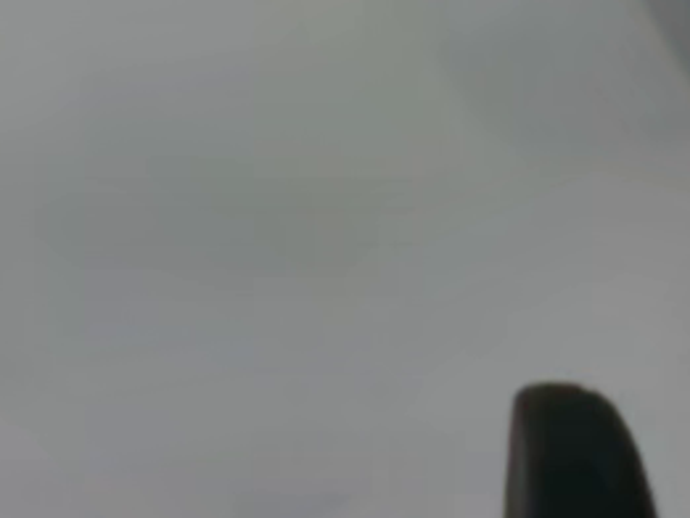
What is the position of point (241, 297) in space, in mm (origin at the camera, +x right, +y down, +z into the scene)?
(-28, 10, 440)

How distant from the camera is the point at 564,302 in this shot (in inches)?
17.46

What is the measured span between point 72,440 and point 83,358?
0.022 metres

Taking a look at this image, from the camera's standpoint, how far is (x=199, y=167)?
1.487 feet

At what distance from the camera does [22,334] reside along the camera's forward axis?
434 mm

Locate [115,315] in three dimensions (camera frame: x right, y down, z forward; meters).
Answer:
(-0.062, 0.015, 0.436)

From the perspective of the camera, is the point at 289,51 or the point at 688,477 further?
the point at 289,51

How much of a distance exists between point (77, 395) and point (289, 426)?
56 mm

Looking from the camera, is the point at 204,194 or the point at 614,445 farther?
the point at 204,194

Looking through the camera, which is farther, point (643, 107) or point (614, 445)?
point (643, 107)

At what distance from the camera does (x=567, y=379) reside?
0.436m

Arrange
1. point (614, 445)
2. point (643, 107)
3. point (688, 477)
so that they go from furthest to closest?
1. point (643, 107)
2. point (688, 477)
3. point (614, 445)

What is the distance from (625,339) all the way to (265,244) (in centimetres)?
10.0

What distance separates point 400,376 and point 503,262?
1.72 inches

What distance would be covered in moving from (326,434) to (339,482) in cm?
1.3

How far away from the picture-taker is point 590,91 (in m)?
0.467

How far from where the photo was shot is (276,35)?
469mm

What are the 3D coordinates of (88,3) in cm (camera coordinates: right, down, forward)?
(-7.5, -7.5, 47.0)

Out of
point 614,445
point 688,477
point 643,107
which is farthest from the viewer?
point 643,107

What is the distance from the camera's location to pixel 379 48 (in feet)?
1.537

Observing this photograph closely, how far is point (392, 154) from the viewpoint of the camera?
1.499ft

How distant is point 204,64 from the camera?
465 mm
